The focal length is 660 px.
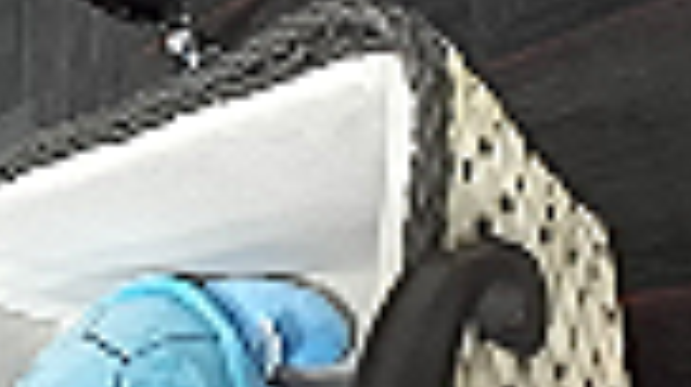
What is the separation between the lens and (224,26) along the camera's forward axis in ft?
3.860

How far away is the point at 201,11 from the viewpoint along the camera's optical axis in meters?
1.214

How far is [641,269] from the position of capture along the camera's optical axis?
780 millimetres

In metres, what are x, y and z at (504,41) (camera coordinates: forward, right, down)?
(0.913, 0.202, -0.197)

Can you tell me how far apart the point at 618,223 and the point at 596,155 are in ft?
0.274

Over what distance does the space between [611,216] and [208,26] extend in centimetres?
74.5

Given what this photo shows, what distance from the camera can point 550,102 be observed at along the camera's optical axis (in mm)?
868

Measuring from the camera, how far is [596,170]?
82.4 centimetres

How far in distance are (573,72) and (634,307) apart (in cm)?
28.6

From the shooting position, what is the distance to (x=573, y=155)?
0.841 meters

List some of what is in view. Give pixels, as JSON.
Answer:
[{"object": "turquoise-blue plush", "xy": [155, 352]}]

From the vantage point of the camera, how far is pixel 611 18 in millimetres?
856

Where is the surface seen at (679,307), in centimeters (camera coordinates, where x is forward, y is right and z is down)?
(75.5, 34.1, 11.9)

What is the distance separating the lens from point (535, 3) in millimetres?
905
